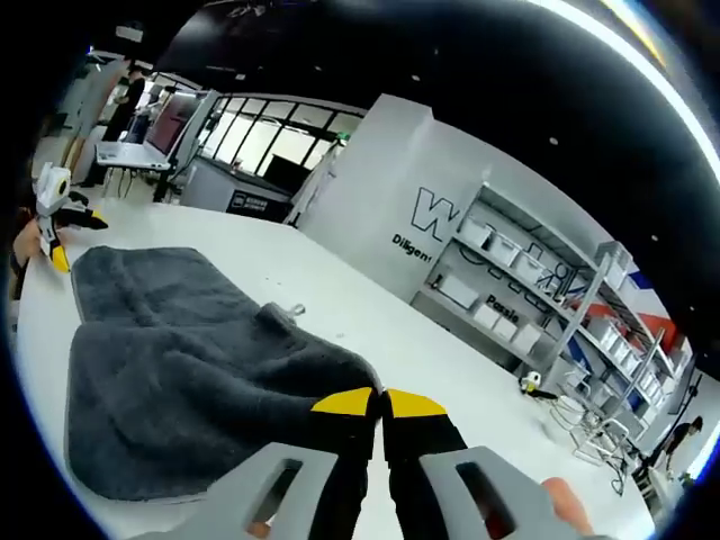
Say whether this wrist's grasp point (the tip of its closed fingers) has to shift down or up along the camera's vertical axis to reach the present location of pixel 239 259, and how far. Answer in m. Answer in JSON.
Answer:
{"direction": "up", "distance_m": 0.112}

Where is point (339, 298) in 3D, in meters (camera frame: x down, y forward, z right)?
(0.050, 0.679, -0.101)

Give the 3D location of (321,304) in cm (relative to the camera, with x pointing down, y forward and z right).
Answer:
(5.7, 58.3, -13.3)

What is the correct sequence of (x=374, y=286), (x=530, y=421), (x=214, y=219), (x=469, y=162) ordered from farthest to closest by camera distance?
(x=469, y=162) → (x=374, y=286) → (x=214, y=219) → (x=530, y=421)

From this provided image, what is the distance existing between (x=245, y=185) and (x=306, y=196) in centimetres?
74.5

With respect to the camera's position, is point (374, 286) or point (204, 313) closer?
point (204, 313)

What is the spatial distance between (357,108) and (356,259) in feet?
8.83

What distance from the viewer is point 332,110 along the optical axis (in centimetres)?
339.6

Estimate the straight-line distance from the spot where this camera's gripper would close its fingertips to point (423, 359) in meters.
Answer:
0.51

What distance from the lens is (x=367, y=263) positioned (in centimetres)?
285.2

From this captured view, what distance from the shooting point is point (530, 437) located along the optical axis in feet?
1.47

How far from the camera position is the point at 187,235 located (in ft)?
1.52

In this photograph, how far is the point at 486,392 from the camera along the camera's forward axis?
60.3cm

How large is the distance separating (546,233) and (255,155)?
5074 millimetres

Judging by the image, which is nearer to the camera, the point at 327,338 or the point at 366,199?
the point at 327,338

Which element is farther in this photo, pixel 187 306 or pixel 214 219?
pixel 214 219

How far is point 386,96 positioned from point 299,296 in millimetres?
3130

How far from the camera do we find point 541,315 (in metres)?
2.27

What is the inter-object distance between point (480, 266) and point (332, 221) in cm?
183.3

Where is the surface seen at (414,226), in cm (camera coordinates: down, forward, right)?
(-63.3, 267.8, 46.3)

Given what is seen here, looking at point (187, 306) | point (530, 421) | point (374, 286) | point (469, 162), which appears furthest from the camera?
point (469, 162)

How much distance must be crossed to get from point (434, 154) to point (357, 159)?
0.95 meters

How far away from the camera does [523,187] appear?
225.8 cm

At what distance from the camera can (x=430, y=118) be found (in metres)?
2.43

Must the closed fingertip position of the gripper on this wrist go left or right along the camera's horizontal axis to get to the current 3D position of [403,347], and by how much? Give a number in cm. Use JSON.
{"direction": "right", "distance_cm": 6.6}

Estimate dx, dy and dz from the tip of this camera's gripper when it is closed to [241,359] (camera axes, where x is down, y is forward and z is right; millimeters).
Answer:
(42, 126, -178)

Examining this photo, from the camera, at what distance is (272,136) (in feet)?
12.49
